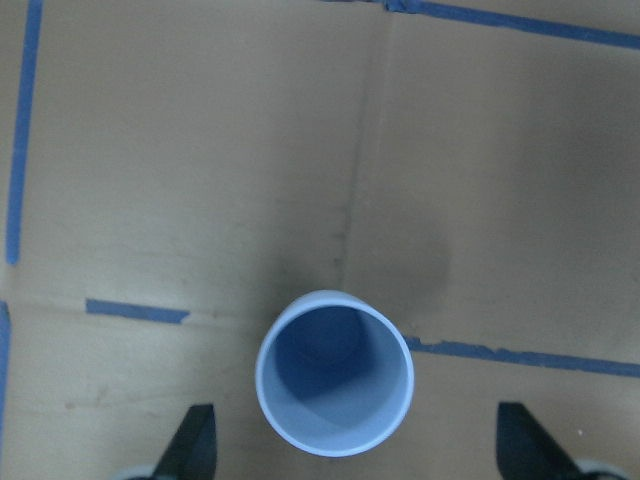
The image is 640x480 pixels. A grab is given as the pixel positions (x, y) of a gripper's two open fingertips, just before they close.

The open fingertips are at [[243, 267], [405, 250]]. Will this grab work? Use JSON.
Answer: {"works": false, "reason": "misses"}

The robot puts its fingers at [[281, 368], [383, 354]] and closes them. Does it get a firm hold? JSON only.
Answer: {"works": false, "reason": "too_narrow"}

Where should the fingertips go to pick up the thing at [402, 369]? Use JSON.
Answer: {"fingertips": [[252, 373], [412, 350]]}

